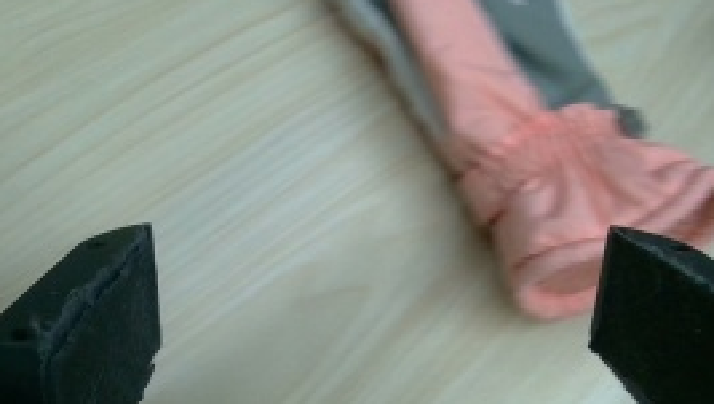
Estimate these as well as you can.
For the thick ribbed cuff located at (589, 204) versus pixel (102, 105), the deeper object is pixel (102, 105).
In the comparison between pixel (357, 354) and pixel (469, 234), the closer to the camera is pixel (357, 354).
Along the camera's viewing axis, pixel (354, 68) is 28.1 centimeters out.
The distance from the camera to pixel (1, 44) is 25.3 centimeters.
